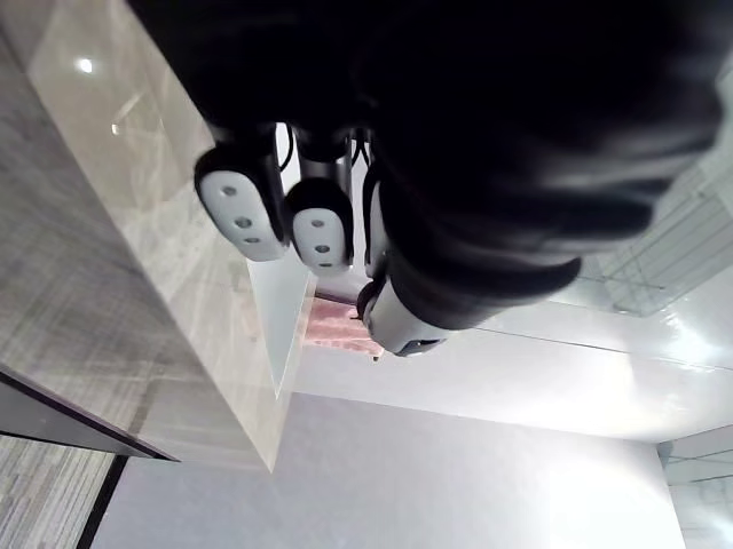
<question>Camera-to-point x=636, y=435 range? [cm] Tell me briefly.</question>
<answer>Around 139 cm.</answer>
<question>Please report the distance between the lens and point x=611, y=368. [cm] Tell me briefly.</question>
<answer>I'd say 104 cm.</answer>
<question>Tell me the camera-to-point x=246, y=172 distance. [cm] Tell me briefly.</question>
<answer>It's about 8 cm away.</answer>
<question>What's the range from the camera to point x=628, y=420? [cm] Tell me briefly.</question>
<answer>129 cm.</answer>
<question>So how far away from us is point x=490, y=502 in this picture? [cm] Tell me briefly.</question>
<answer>About 130 cm from the camera.</answer>
